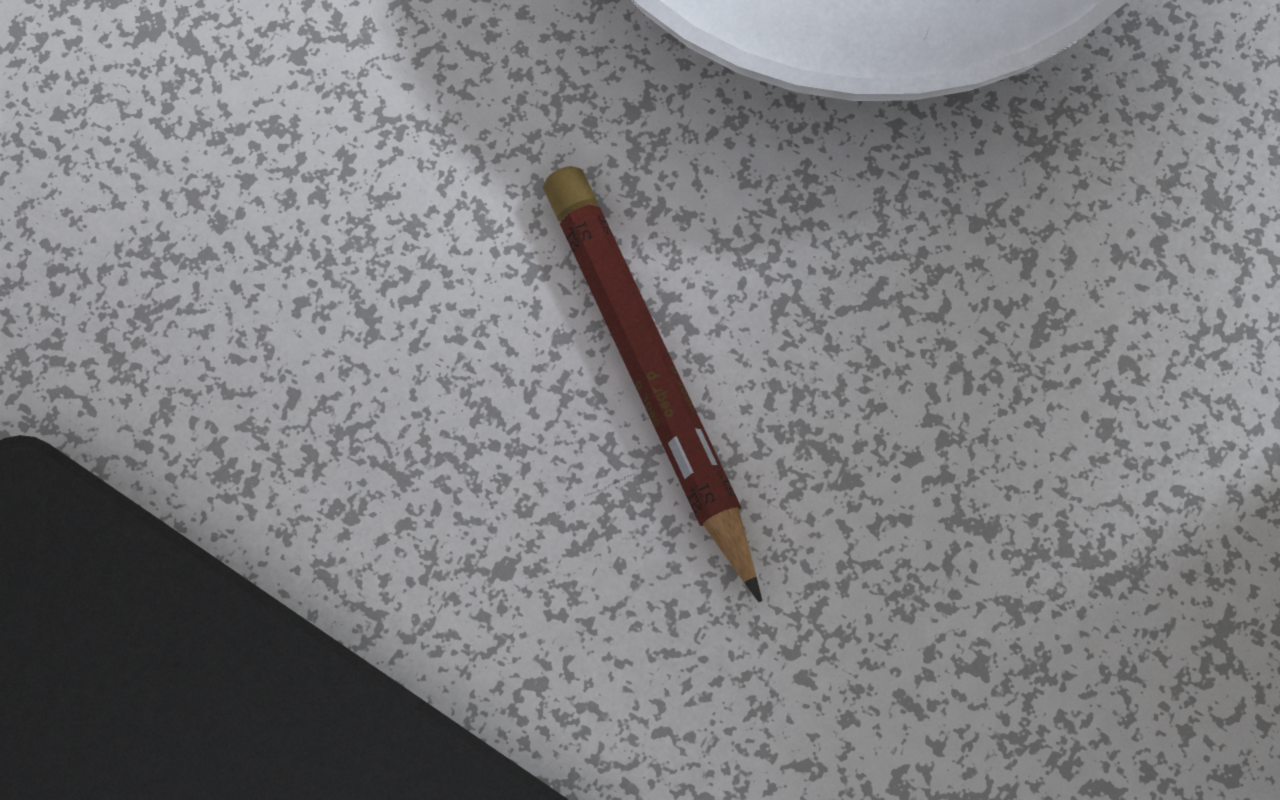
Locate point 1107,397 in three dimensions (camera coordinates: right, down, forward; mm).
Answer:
(82, 0, 395)

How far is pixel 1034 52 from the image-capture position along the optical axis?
38.0 cm

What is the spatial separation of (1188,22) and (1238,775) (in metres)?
0.139

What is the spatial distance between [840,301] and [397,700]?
106 mm

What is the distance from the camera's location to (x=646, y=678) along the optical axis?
381 mm

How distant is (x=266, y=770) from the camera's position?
365mm

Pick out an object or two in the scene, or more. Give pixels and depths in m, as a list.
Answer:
- pencil [651,367]: 0.389 m

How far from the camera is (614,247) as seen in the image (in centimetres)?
39.8

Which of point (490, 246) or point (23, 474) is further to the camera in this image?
point (490, 246)

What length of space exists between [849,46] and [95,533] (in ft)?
0.520

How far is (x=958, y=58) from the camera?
39.9cm

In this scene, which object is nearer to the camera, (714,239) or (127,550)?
(127,550)

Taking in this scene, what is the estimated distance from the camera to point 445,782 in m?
0.364

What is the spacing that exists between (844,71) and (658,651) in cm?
10.8

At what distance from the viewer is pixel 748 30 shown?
1.328 feet

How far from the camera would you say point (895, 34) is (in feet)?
1.342

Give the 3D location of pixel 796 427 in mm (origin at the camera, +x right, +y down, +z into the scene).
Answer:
(27, 5, 394)

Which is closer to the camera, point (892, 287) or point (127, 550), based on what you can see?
point (127, 550)
